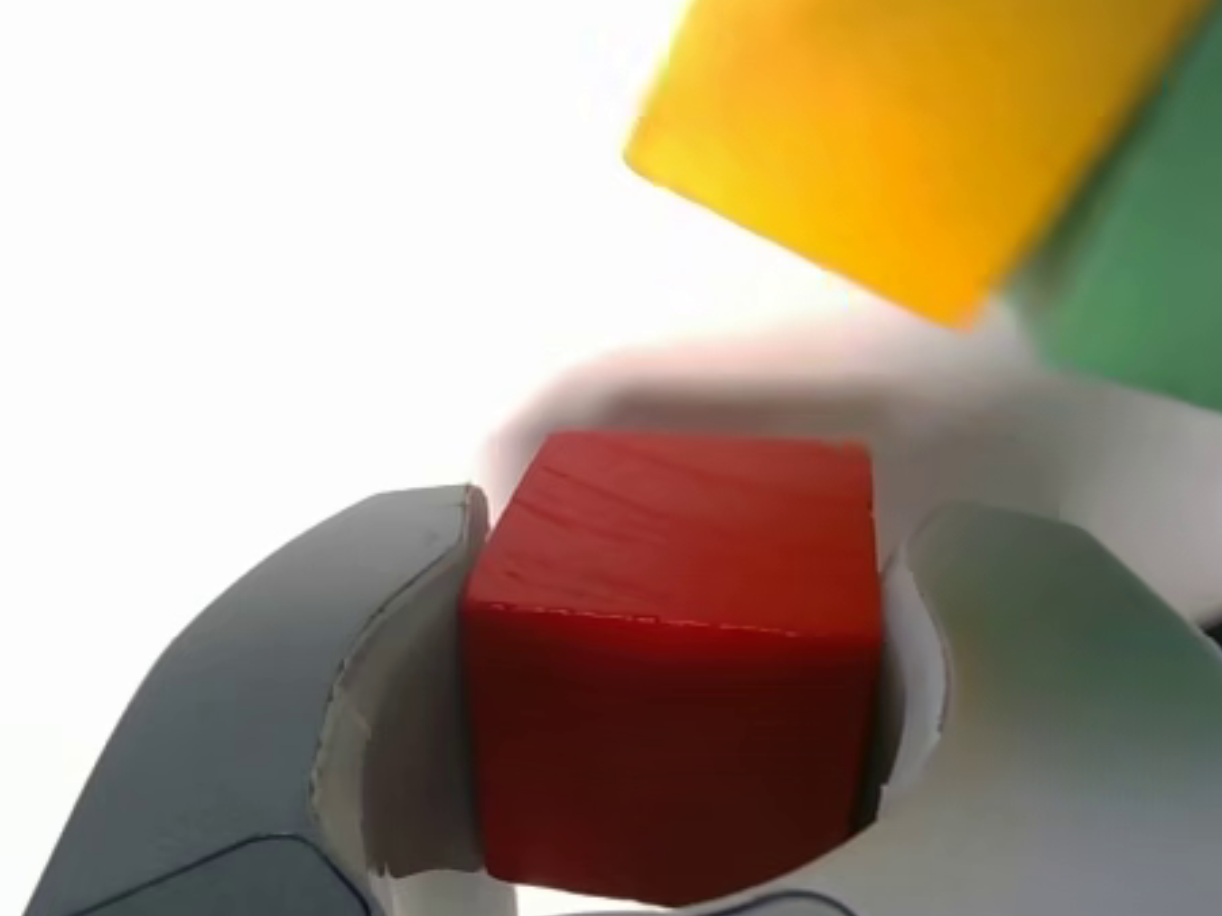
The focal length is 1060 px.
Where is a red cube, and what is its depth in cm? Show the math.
Pixel: (673, 600)
Endpoints: (465, 661), (873, 677)
Span in the image = sqrt((873 - 465)^2 + (677 - 661)^2) = 408 px
Actual span ≈ 3.9 cm
Distance = focal length * actual span / span in the image = 1060 * 3.9 / 408 = 10.1 cm
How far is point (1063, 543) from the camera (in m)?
0.095
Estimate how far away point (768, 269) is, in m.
0.145
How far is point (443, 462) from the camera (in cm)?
17.3
